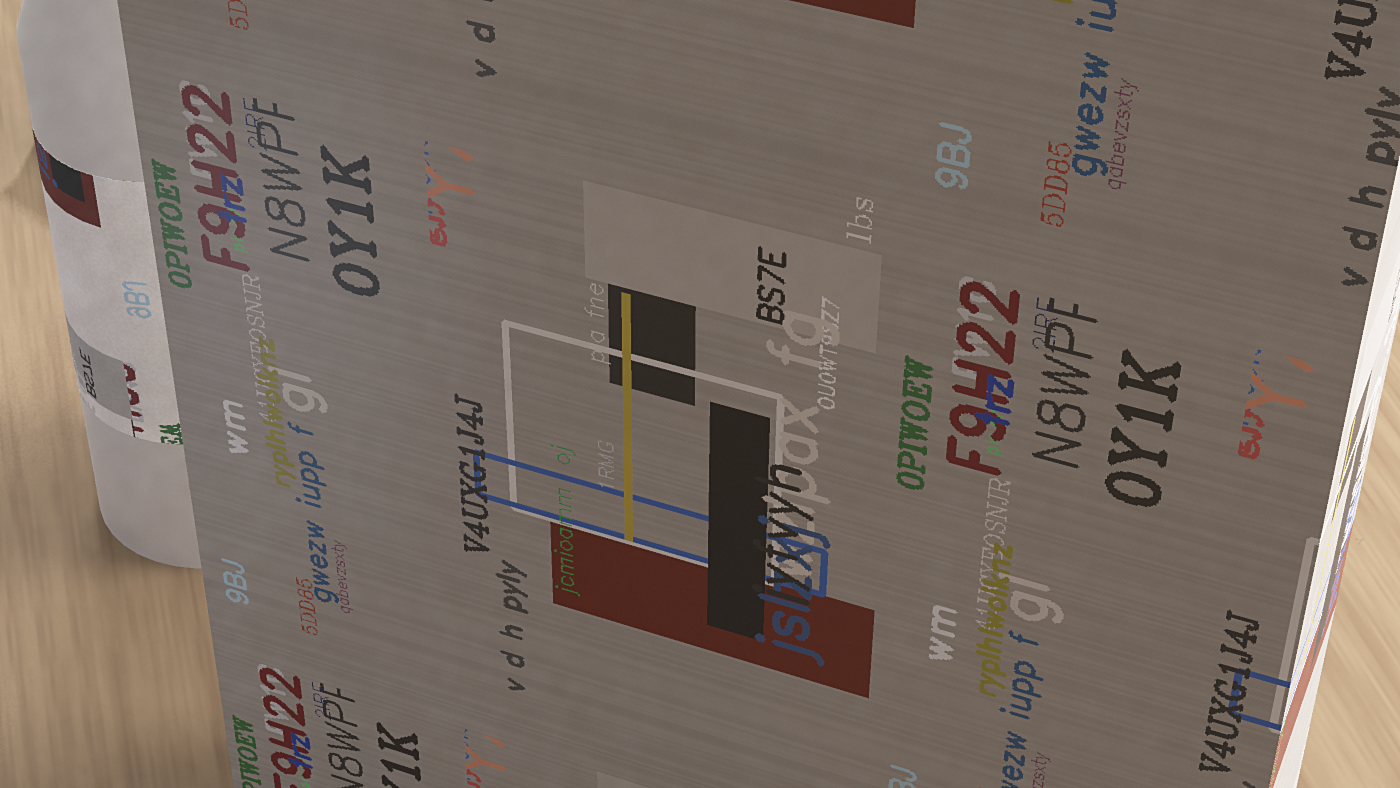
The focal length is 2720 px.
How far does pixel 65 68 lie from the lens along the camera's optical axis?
580mm

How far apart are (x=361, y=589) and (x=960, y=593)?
0.402 feet

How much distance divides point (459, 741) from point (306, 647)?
3.5 centimetres

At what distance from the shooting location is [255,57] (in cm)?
44.0

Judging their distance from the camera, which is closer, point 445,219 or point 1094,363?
point 1094,363

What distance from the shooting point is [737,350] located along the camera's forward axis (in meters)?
0.437

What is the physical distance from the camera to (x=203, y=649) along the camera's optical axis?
0.644 metres

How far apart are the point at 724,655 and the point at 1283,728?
0.098 meters

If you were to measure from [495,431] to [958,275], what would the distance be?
3.88 inches

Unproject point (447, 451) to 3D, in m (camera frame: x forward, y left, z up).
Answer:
(0.478, 0.044, -0.010)

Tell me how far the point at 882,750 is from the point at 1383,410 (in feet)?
0.934

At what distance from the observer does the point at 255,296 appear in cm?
47.4

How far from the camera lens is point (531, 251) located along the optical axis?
44.1 cm

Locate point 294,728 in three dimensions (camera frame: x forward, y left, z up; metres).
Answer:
(0.544, 0.081, -0.067)

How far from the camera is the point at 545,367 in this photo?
0.456 m

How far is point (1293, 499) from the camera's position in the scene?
0.410 meters

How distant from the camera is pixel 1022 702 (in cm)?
45.9

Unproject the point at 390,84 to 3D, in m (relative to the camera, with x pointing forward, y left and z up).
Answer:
(0.432, 0.049, 0.049)

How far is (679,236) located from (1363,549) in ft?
1.001
